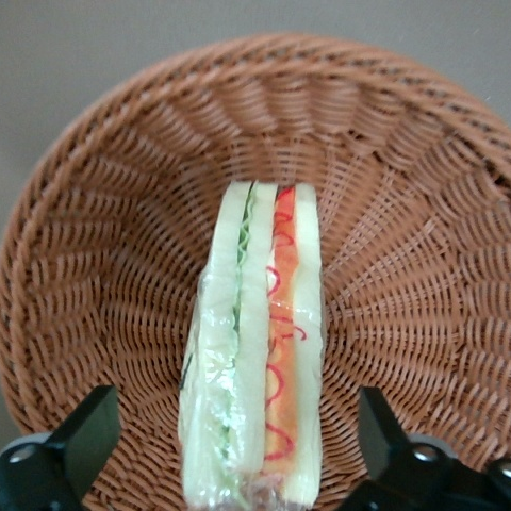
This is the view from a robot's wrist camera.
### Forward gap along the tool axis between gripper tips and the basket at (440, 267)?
Roughly 83 mm

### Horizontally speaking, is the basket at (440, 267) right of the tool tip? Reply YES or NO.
YES

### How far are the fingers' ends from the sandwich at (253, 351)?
Roughly 18 mm

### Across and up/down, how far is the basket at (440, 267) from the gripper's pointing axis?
Right 111 mm / up 35 mm

